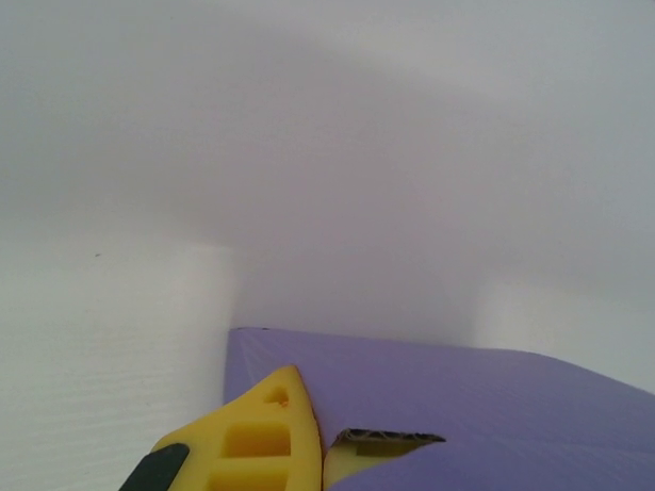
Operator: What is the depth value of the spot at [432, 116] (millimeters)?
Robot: Maybe 263 millimeters.
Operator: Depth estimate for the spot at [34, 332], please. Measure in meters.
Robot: The spot at [34, 332] sits about 0.154 meters away.
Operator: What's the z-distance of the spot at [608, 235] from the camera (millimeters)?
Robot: About 338 millimeters from the camera.
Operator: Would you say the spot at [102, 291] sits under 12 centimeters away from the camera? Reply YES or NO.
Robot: NO
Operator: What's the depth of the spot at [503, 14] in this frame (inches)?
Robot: About 12.2 inches.
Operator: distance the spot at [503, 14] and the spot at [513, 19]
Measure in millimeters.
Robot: Estimated: 12 millimeters.
